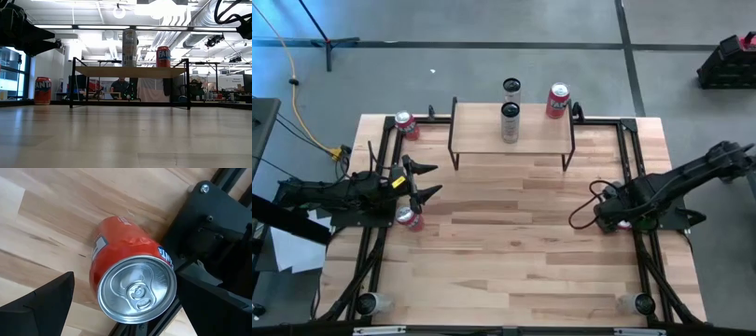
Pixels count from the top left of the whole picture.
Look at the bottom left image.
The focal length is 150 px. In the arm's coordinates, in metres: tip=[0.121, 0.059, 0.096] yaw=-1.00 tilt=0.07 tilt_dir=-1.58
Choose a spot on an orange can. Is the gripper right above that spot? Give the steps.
Orange can: pixel (131, 277)
Going straight down, the gripper lands at: (128, 277)
Gap right in the picture ≈ 0.002 m
Gap up in the picture ≈ 0.003 m
Picture right, in the arm's axes = (cos(yaw), sin(yaw)) = (cos(-1.00), sin(-1.00)) = (0.540, -0.841)
Picture up, in the arm's axes = (-sin(yaw), cos(yaw)) = (0.841, 0.540)
Move = gap right × picture right + gap up × picture up = 0.002 × (0.540, -0.841) + 0.003 × (0.841, 0.540) = (0.004, 0.000) m
Goal = tip + move = (0.121, 0.059) + (0.004, 0.000) = (0.125, 0.059) m
Length of the move = √(0.004² + 0.000²) = 0.004 m
Lined up (within 0.02 m)? 0.004 < 0.02, so yes
